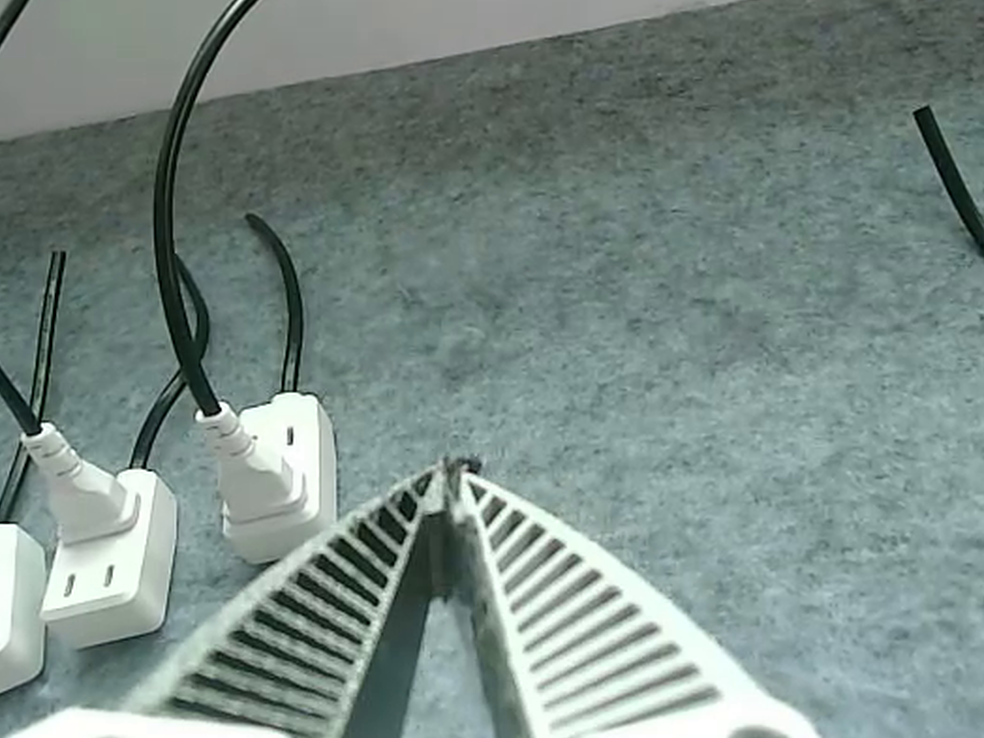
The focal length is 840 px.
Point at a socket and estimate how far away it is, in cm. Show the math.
Location: (107, 584)
Opposite edges: (57, 552), (170, 567)
Size in pixels = √((170 - 57)² + (567 - 552)²) = 114 px
Actual size ≈ 3.3 cm
Distance from the camera = focal length × actual size / size in pixels = 840 × 3.3 / 114 = 24.3 cm
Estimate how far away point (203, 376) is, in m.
0.215
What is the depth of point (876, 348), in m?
0.259
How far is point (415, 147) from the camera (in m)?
0.389
